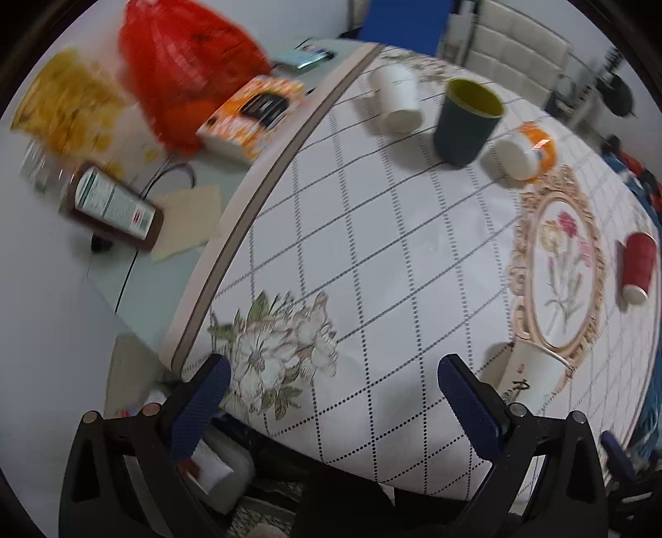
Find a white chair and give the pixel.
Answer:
[516, 50]

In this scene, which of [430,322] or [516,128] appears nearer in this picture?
[430,322]

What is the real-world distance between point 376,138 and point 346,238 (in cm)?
14.9

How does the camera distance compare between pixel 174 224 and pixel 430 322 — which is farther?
pixel 174 224

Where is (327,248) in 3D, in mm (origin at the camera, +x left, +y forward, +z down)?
(5, 272, -34)

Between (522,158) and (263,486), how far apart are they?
0.94 metres

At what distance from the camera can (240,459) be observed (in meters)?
0.49

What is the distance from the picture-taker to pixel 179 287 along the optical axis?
0.929 feet

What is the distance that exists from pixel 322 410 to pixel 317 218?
209 mm

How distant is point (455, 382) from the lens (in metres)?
0.09

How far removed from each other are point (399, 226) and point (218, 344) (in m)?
0.24

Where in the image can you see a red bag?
(186,70)

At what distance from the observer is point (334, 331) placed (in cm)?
25.4

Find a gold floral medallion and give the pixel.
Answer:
(558,269)

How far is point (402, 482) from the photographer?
212mm

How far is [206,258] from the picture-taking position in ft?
0.93

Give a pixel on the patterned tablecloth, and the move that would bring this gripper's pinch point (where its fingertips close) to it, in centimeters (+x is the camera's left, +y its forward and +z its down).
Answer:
(372, 257), offset (-4.2, 13.5, -5.9)

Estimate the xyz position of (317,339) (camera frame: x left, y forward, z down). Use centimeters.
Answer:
(1.6, 25.4, 6.0)

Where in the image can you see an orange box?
[253,116]

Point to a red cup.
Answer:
[636, 265]

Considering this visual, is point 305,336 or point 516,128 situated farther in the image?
point 516,128

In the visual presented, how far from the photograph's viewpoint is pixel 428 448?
218 mm

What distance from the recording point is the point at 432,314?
0.813 feet
